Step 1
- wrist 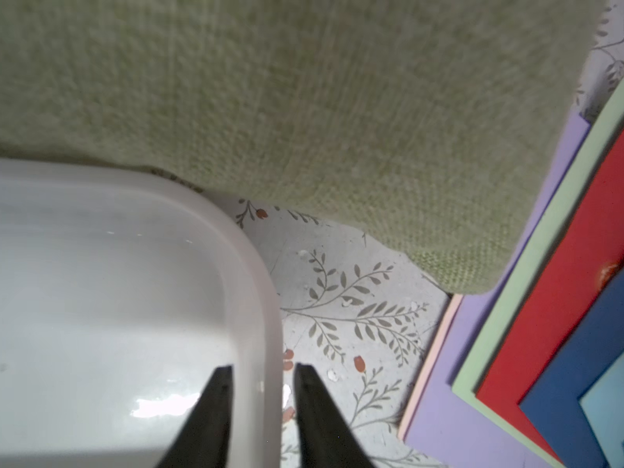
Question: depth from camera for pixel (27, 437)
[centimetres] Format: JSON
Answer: {"answer_cm": 10.6}

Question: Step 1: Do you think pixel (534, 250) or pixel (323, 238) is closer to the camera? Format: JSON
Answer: {"answer": "pixel (323, 238)"}

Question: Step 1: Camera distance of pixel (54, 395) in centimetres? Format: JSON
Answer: {"answer_cm": 10.9}

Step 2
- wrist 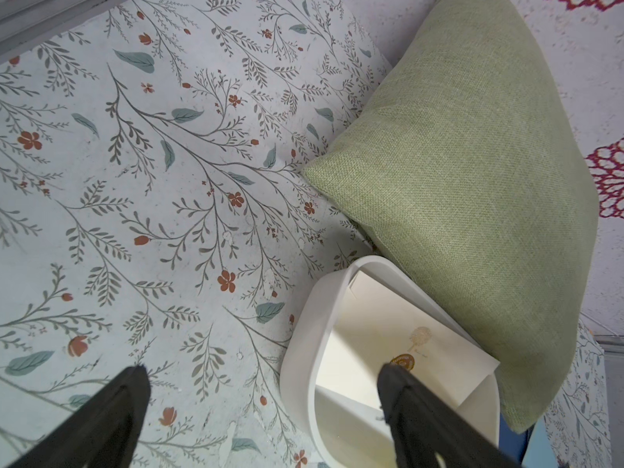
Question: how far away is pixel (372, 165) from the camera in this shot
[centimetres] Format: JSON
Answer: {"answer_cm": 22.6}

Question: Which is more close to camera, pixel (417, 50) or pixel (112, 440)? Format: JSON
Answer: {"answer": "pixel (112, 440)"}

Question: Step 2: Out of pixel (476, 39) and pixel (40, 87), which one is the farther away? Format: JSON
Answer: {"answer": "pixel (476, 39)"}

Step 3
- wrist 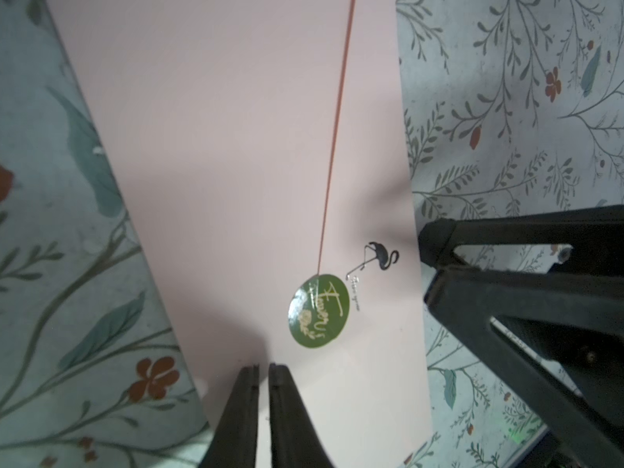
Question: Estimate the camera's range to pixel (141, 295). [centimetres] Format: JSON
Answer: {"answer_cm": 6.9}

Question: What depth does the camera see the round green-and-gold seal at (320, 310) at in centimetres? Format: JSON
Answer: {"answer_cm": 10.1}

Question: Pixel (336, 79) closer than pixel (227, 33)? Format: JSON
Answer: {"answer": false}

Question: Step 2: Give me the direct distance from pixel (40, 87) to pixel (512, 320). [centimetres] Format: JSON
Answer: {"answer_cm": 44.3}

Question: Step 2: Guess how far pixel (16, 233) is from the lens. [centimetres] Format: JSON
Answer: {"answer_cm": 14.7}

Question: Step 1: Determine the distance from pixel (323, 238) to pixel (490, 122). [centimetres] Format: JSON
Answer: {"answer_cm": 9.2}

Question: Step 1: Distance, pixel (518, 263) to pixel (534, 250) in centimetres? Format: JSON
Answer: {"answer_cm": 1.4}

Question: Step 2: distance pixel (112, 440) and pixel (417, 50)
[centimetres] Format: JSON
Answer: {"answer_cm": 39.4}

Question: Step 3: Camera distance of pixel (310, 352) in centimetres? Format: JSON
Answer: {"answer_cm": 10.0}

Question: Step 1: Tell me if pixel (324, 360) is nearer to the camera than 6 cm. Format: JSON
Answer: {"answer": false}

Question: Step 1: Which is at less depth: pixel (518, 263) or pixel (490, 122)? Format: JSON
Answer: {"answer": "pixel (490, 122)"}

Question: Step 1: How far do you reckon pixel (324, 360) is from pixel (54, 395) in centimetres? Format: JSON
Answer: {"answer_cm": 13.6}

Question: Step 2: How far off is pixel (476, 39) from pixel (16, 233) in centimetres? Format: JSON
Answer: {"answer_cm": 44.2}

